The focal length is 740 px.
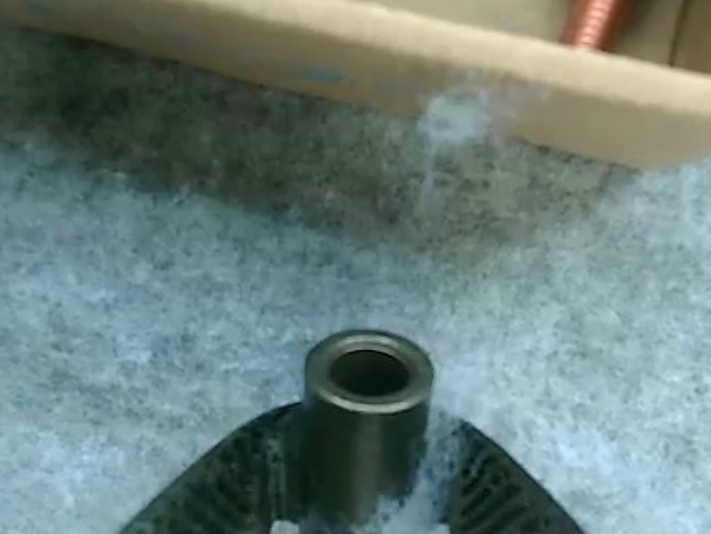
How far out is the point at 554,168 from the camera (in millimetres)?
138

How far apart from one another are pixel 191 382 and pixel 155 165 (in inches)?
1.67

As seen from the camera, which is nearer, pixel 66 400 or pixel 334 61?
pixel 334 61

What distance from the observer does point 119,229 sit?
14.7 centimetres

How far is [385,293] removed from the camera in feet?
0.465

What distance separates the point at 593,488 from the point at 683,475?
0.68 inches

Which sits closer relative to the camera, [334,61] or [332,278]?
[334,61]

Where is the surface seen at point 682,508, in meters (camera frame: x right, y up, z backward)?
(0.062, -0.046, -0.137)

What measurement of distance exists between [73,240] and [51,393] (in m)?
0.030

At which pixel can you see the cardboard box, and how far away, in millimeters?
(353, 53), 99 millimeters

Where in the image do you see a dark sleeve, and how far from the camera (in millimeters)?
(357, 474), 106 millimeters

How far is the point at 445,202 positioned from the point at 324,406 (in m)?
0.053

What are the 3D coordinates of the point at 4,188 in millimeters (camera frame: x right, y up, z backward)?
(-68, 15, -149)

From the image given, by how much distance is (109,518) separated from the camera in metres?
0.149

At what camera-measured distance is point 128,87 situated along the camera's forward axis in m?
0.146

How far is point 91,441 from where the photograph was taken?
14.9 centimetres

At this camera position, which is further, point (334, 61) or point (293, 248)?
point (293, 248)

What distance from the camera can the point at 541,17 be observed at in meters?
0.136

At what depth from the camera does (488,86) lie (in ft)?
0.316
